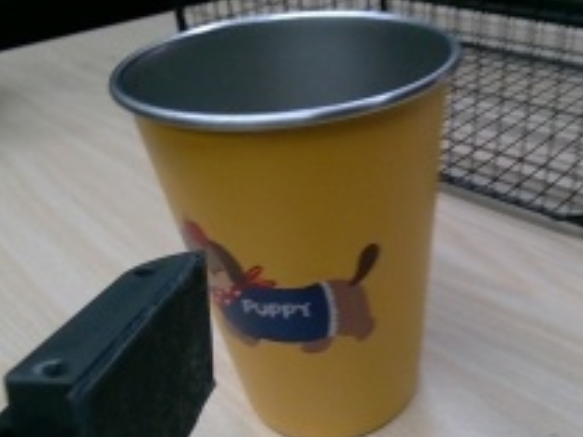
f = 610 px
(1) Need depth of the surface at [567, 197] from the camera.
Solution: 28 centimeters
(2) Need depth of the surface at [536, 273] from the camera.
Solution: 24 centimeters
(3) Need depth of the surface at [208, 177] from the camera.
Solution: 13 centimeters
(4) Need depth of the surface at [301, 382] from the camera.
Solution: 17 centimeters
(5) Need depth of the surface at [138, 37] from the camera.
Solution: 65 centimeters
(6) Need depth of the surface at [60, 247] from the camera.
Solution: 31 centimeters
